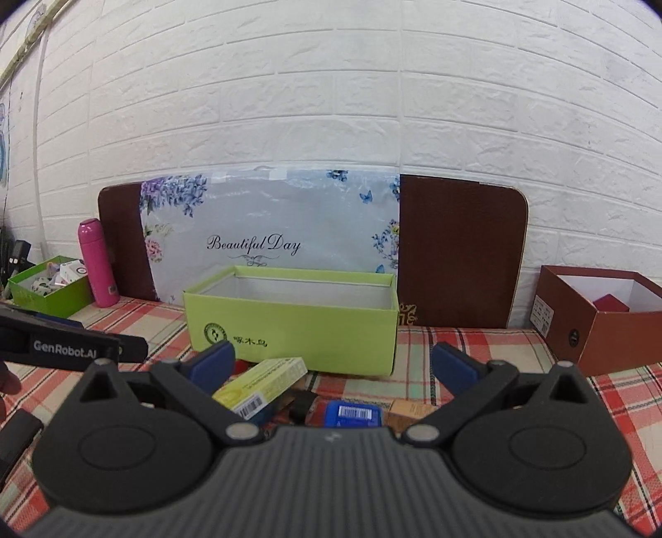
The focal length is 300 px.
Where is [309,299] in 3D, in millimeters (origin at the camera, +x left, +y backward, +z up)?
(38, -511, -53)

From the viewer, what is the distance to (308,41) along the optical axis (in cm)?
39.6

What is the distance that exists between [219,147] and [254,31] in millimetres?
220

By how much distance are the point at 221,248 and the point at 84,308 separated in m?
0.392

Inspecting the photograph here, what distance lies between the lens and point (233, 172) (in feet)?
1.564

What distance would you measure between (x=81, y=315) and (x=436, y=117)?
78.1 centimetres

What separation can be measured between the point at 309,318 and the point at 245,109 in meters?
0.357

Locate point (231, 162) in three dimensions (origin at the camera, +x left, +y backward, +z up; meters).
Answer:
(0.172, -0.486, 0.179)

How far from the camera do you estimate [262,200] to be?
0.475m

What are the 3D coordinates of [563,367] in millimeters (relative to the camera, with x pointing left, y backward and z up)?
(-72, -72, -31)

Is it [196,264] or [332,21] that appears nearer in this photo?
[332,21]

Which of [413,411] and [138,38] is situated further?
[138,38]

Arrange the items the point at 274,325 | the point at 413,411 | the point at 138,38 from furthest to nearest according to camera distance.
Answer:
the point at 138,38 > the point at 274,325 > the point at 413,411

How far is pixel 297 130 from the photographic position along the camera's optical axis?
452mm

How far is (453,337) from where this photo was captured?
1.465 ft

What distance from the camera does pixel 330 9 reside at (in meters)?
0.370

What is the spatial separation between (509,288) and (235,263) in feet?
1.547

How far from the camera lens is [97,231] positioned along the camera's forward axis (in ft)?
1.664

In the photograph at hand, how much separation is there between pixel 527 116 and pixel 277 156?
1.373 ft

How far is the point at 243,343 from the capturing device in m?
0.375

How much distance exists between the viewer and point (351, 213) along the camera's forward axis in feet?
1.509

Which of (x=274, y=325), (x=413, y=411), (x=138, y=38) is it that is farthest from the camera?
(x=138, y=38)

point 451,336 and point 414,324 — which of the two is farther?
point 414,324
